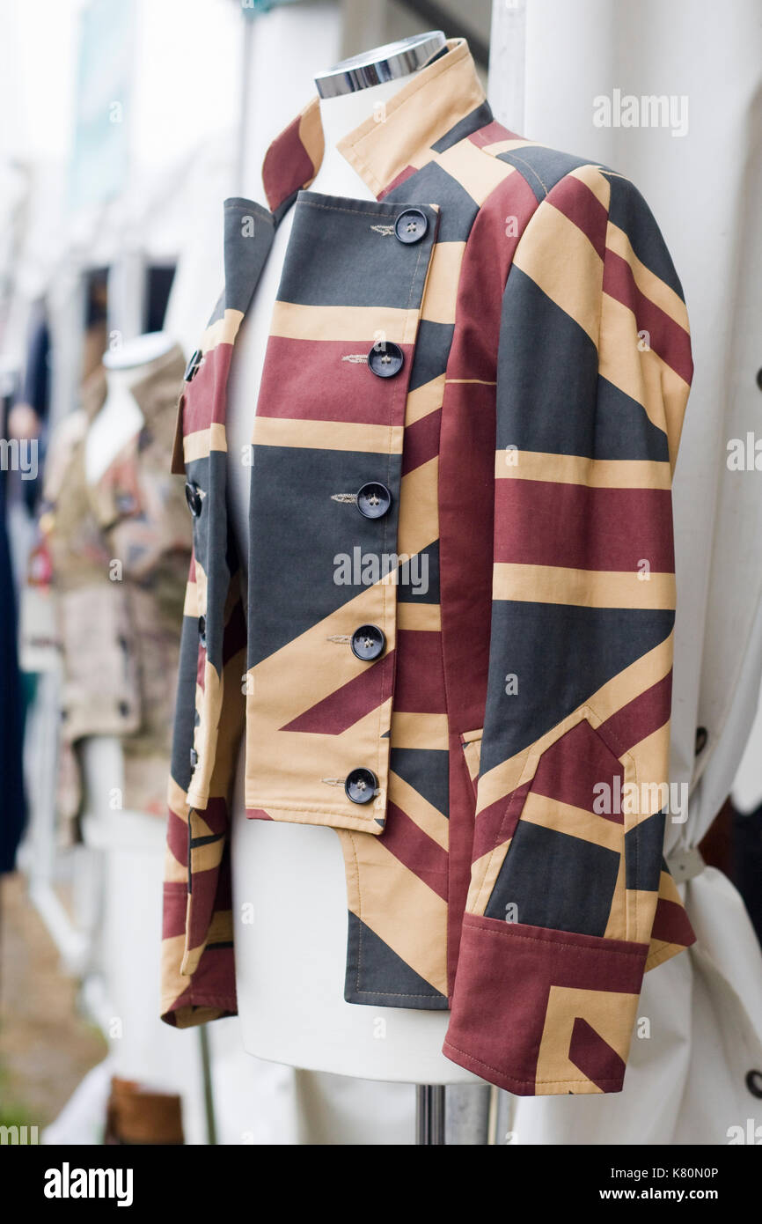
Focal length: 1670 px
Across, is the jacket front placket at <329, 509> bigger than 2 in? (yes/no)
yes
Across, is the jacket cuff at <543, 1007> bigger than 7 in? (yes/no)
no
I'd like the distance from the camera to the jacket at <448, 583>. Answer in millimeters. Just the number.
1139
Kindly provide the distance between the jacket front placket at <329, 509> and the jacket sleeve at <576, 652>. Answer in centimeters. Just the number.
19.7
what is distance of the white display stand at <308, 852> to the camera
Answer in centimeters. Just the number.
118.6
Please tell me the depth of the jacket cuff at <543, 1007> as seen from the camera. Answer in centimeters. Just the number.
106.9
